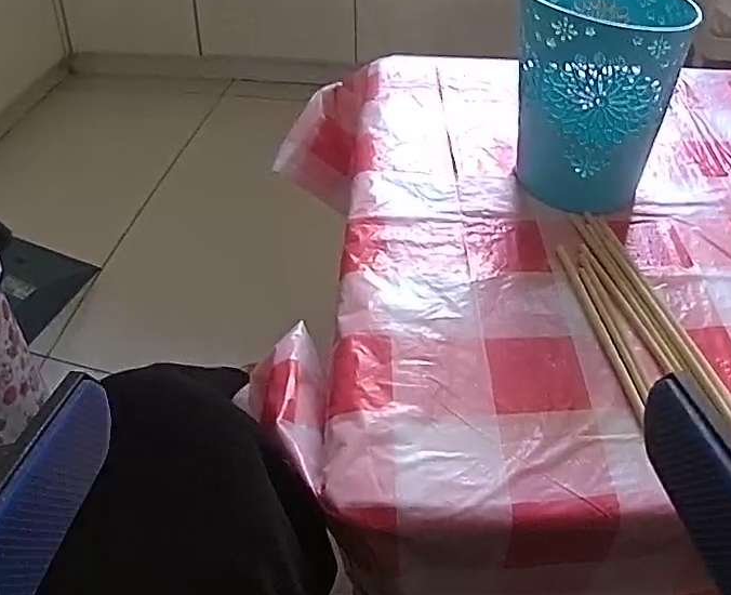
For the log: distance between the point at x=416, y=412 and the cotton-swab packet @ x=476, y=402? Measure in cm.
No cotton-swab packet in this image
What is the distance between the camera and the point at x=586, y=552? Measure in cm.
Approximately 32.5cm
